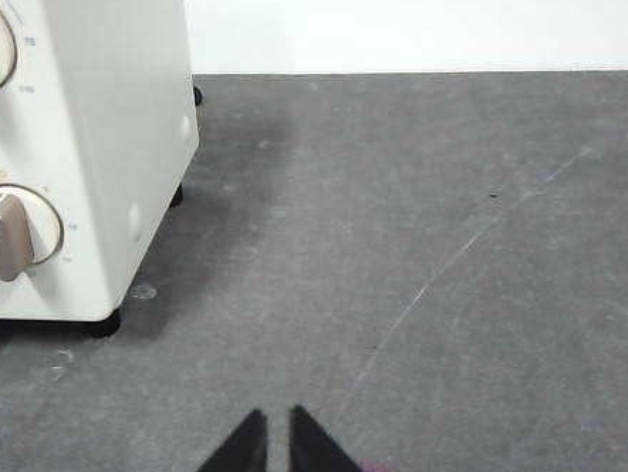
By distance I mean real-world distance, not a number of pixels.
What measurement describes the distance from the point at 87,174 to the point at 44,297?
0.216ft

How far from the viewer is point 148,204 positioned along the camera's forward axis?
336 millimetres

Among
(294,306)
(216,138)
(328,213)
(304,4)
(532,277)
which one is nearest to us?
(294,306)

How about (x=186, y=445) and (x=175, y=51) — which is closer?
(x=186, y=445)

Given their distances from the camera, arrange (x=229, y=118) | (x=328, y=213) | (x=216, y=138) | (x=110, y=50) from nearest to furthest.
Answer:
(x=110, y=50), (x=328, y=213), (x=216, y=138), (x=229, y=118)

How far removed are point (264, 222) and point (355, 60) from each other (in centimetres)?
33.6

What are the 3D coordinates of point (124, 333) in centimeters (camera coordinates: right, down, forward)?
(-9.7, 5.0, 32.1)

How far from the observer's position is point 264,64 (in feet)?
2.29

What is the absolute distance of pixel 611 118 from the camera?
580 mm

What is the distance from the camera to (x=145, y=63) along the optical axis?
1.066 feet

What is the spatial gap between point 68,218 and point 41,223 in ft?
0.04

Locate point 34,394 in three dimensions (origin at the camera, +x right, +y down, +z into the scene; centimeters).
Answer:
(-12.8, 7.2, 28.3)

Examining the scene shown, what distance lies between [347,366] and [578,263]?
16.4 cm

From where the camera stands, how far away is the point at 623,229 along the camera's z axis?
41.4 centimetres

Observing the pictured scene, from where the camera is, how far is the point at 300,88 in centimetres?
65.9

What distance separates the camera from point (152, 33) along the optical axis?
0.34m

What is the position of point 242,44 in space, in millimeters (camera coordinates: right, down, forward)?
(-76, -202, 689)

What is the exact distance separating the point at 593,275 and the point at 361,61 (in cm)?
40.3

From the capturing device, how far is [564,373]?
0.986 ft

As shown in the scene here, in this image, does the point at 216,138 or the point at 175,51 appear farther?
the point at 216,138

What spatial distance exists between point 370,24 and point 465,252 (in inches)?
14.55

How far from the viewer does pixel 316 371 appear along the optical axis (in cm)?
29.8
